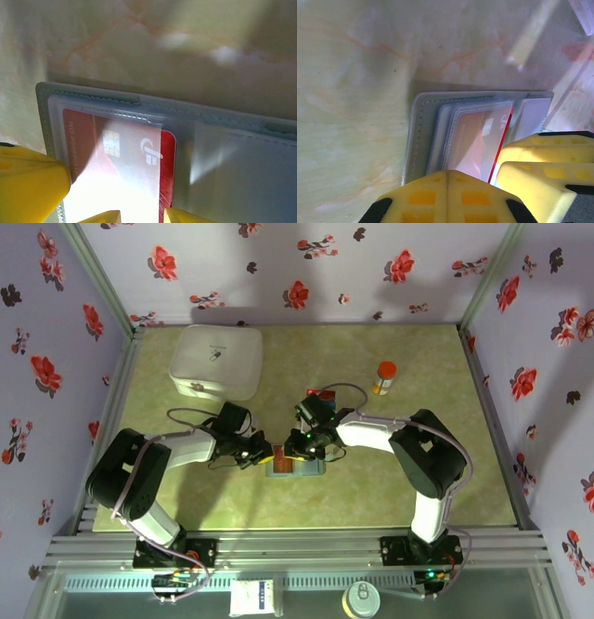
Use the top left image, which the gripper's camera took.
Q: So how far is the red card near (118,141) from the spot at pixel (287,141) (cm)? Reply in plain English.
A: The segment joining the red card near (118,141) and the spot at pixel (287,141) has a length of 5.7 cm.
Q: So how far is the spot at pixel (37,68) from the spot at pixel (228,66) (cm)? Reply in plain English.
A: The segment joining the spot at pixel (37,68) and the spot at pixel (228,66) has a length of 9.5 cm.
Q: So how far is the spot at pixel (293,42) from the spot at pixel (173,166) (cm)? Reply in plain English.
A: The segment joining the spot at pixel (293,42) and the spot at pixel (173,166) has a length of 5.1 cm.
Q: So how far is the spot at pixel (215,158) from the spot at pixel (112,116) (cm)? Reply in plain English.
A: The segment joining the spot at pixel (215,158) and the spot at pixel (112,116) has a length of 4.1 cm.
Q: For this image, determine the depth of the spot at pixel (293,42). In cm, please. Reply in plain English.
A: From where the picture was taken, the spot at pixel (293,42) is about 6.4 cm away.
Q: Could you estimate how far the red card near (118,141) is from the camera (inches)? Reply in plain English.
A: The distance between the lens and the red card near (118,141) is 3.7 in.
